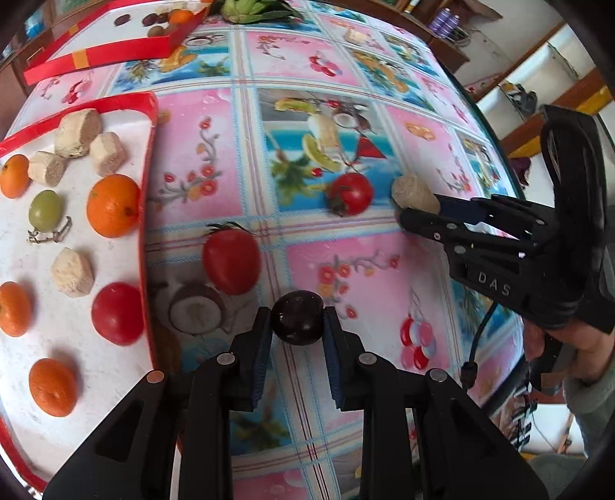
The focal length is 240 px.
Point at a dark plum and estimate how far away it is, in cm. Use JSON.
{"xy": [296, 316], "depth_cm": 10.9}
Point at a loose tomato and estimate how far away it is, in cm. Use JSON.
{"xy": [231, 264], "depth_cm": 11.1}
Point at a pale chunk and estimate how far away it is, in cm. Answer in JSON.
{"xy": [415, 192], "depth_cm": 15.6}
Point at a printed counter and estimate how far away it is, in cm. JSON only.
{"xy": [231, 127], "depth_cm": 15.9}
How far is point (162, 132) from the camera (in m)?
0.143
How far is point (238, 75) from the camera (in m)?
0.176
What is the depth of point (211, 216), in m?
0.139
